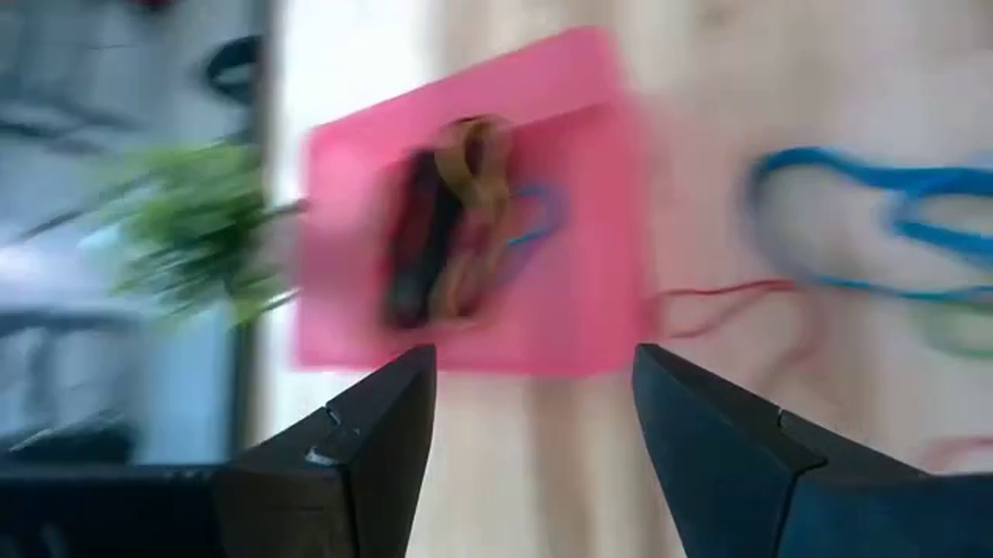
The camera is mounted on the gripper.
the pink bin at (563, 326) sideways distance from gripper (cm; count left as positive) ... -3.0
